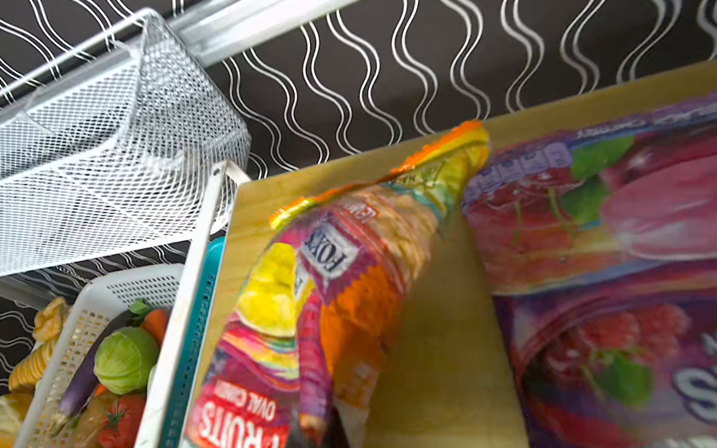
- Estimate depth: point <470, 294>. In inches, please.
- I'd say 6.2 in.
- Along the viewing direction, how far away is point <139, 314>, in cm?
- The camera is 63.4 cm from point <139, 314>.
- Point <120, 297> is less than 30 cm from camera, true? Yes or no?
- no
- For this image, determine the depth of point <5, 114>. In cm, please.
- Maybe 31.8 cm.
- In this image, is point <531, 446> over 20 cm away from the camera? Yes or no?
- no
